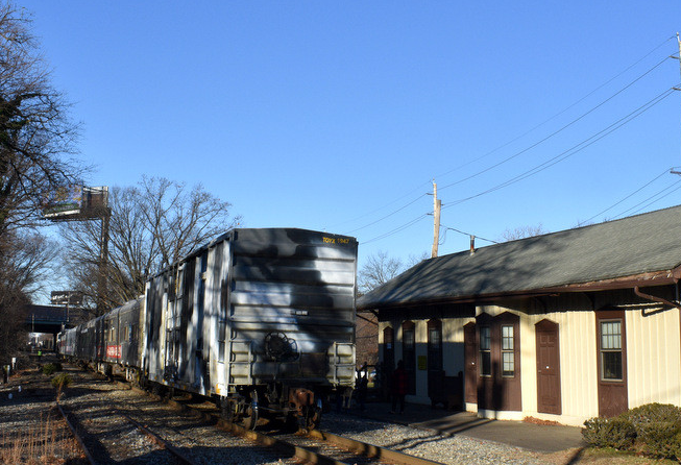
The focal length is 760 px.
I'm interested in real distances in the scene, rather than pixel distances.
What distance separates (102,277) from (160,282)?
44.8 metres

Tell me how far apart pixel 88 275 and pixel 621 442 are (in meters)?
60.6

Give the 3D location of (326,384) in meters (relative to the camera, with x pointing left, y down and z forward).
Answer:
(0.26, 3.04, 15.34)

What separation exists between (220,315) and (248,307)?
0.67m

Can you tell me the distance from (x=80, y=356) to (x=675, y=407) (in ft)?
156

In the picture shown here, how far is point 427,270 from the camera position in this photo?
29.2 m

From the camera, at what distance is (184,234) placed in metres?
65.0

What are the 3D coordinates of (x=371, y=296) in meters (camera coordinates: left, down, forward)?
(-1.23, 2.50, 29.66)

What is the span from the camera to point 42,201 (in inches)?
1279

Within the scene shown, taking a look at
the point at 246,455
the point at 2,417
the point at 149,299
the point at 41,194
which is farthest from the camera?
the point at 41,194

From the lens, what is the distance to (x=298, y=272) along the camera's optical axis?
15.4 meters

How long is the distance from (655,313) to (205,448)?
31.1 ft

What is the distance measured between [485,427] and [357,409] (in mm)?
5168

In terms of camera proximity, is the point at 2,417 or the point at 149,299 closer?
the point at 2,417

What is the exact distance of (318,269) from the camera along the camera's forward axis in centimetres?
1554

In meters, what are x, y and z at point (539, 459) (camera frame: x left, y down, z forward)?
(-3.53, 4.02, 13.35)

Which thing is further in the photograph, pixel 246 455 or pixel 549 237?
pixel 549 237

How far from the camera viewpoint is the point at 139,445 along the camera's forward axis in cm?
1465

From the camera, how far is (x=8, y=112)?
97.0 ft

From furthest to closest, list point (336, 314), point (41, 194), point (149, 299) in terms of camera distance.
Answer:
point (41, 194)
point (149, 299)
point (336, 314)

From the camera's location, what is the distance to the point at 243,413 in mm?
16301

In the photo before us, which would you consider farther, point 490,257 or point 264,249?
point 490,257

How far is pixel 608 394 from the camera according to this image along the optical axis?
55.0 feet
